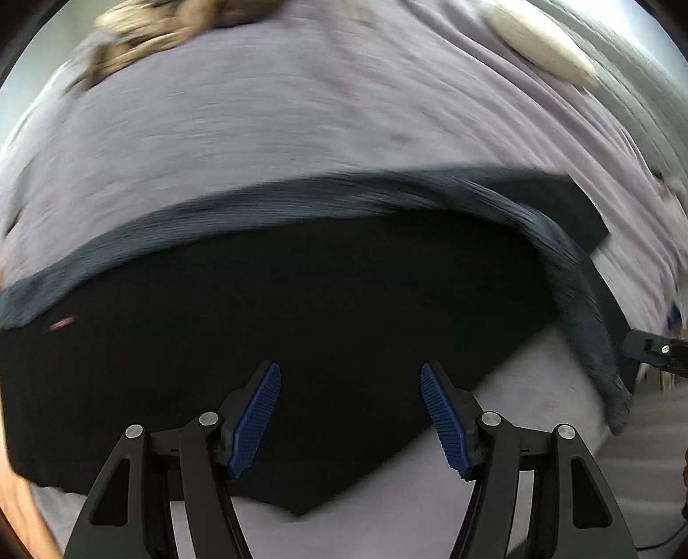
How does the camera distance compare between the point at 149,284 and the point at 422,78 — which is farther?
the point at 422,78

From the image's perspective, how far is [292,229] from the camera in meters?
0.211

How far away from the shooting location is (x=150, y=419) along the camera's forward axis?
143mm

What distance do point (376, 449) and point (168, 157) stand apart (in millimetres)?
319

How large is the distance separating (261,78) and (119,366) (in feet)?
1.212

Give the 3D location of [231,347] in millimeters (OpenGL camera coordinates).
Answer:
(-79, -46, -174)

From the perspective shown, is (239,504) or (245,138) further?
(245,138)

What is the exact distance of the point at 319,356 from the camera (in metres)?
0.184

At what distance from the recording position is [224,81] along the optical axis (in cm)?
27.3

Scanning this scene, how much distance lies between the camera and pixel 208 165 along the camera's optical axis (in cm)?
21.5

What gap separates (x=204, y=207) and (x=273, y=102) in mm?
166

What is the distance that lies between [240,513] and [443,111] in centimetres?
49.8

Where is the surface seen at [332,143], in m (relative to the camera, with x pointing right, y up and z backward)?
(-0.012, 0.137, -0.251)

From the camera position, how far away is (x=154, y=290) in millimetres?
174

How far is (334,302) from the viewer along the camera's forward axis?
0.199 metres

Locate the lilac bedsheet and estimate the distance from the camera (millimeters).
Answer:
(304, 116), 260 millimeters

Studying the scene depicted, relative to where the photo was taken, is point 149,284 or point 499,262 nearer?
point 149,284

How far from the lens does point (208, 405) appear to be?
0.157m
